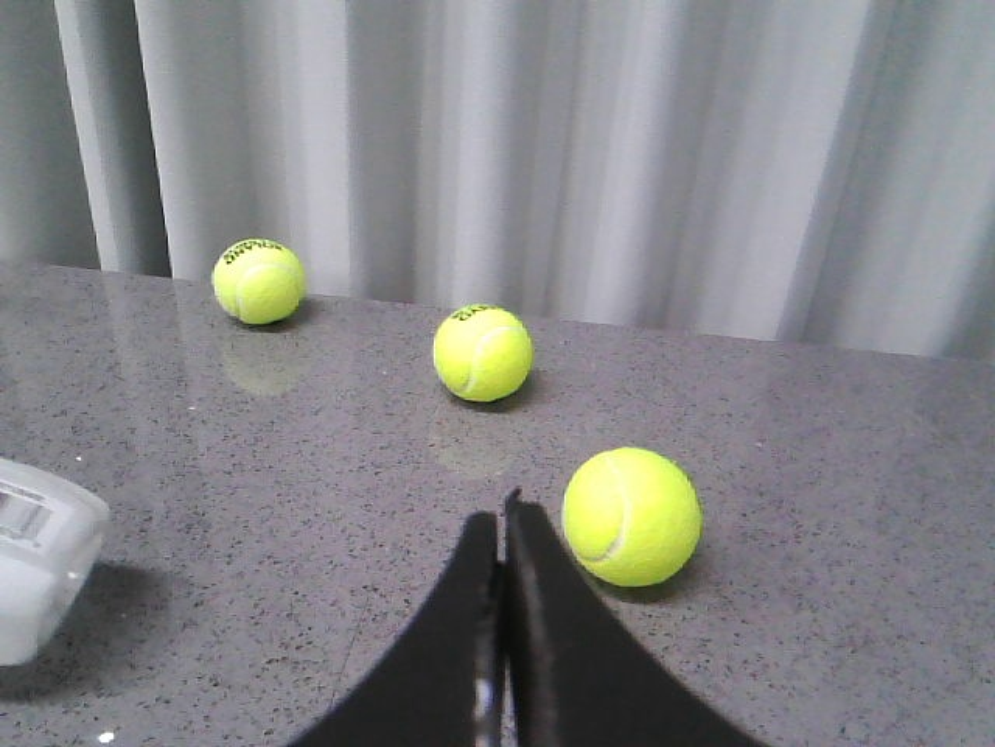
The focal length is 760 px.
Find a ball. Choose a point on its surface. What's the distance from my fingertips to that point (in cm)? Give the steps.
Where the fingertips would meet: pixel (512, 565), depth ≈ 11.7 cm
Ball: pixel (630, 501), depth ≈ 35.5 cm
Forward = object depth - fingertip depth = 35.5 - 11.7 = 23.8 cm
Right of the fingertips ≈ 6.1 cm
Down from the fingertips ≈ 3.6 cm
Straight-line distance = sqrt(forward^2 + right^2 + down^2) = sqrt(23.8^2 + 6.1^2 + 3.6^2) = 24.8 cm
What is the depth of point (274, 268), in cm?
58.4
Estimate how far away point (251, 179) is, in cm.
68.9
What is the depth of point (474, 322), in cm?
50.4
